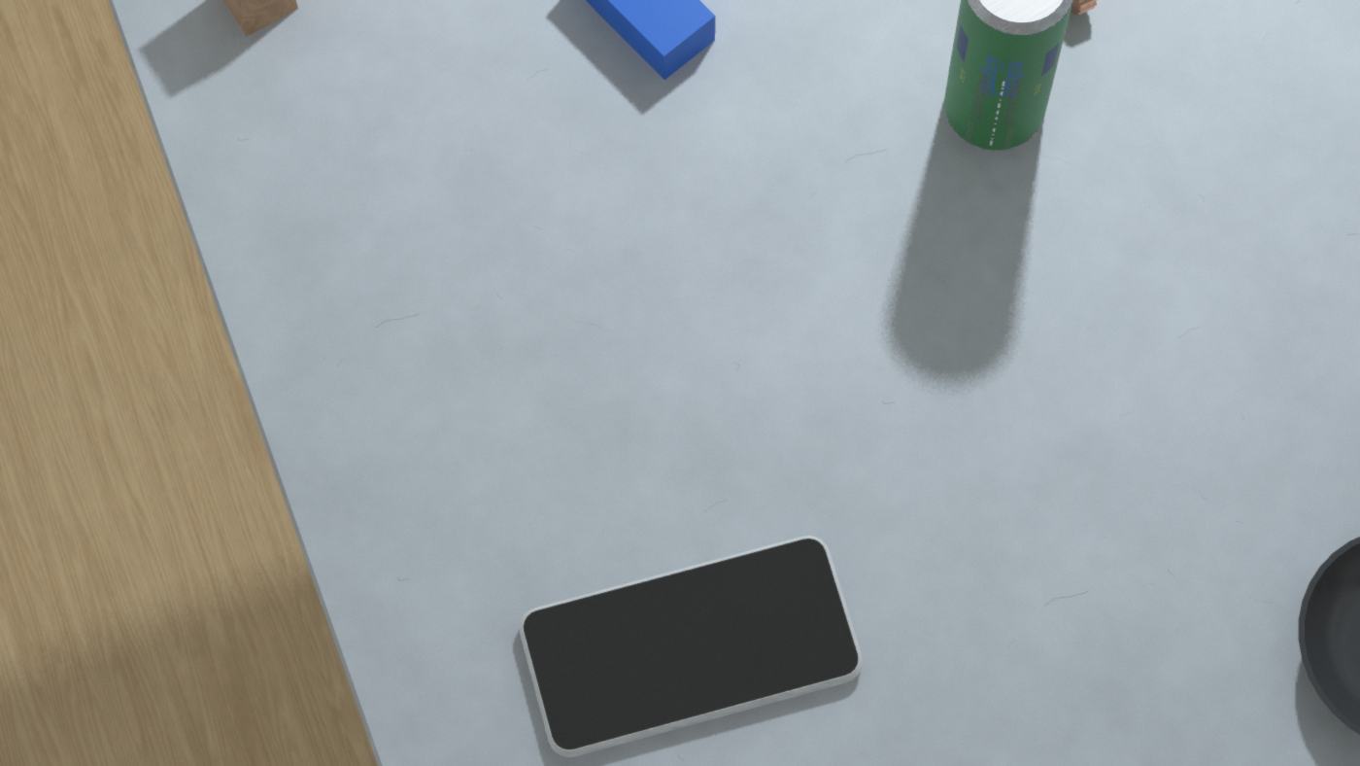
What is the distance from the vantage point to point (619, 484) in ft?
4.702

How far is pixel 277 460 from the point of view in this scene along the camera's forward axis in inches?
56.66

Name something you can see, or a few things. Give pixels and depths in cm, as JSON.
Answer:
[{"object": "phone", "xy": [690, 645], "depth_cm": 139.4}]

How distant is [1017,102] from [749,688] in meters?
0.322

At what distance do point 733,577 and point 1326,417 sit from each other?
30.9 cm

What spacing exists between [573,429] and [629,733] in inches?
6.34

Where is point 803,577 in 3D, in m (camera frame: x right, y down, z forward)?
(0.060, 0.095, 1.406)

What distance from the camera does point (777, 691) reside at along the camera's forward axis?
1385mm

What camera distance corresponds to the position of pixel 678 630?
1.397 meters

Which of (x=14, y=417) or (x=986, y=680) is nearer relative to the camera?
(x=986, y=680)

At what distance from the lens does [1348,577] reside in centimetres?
140.1

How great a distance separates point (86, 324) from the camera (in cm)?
230.4

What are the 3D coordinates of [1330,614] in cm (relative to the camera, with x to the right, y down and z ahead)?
(31.4, 11.2, 139.7)

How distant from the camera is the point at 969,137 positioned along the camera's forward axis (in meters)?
1.490

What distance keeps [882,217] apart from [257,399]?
1.087 ft

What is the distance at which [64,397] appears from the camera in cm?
228.1
